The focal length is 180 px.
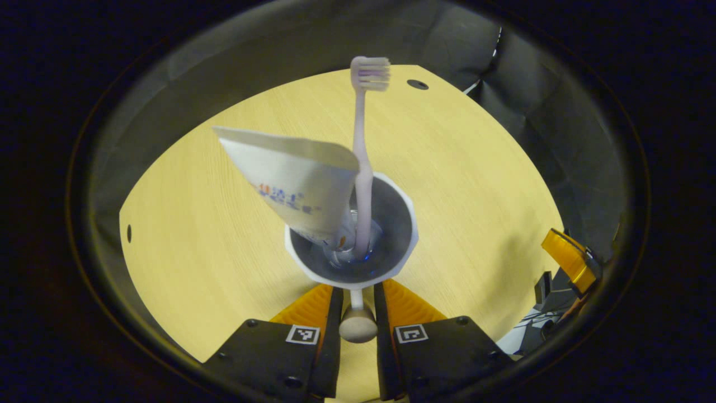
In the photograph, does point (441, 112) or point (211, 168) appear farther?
point (441, 112)

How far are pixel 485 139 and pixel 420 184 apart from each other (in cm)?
23.7

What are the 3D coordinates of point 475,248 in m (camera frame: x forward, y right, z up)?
(0.229, 0.184, -0.074)

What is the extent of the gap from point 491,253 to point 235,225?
0.403 m

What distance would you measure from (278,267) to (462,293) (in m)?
0.263

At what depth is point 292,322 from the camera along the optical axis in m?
0.071

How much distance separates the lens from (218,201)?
223 mm

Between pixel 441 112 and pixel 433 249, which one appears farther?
pixel 441 112

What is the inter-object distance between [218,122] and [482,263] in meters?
0.607

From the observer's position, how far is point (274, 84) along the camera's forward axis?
0.298 metres

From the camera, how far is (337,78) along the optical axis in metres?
0.318

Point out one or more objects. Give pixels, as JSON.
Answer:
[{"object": "toothbrush", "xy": [364, 151]}, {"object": "toothpaste", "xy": [293, 182]}, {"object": "cup", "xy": [351, 235]}]

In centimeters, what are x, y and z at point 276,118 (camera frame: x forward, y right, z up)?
(27.3, -15.3, 18.6)

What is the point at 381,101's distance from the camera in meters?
0.298

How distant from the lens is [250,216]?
8.66 inches

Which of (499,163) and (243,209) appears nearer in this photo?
(243,209)

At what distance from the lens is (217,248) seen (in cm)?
20.3

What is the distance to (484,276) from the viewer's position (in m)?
0.212
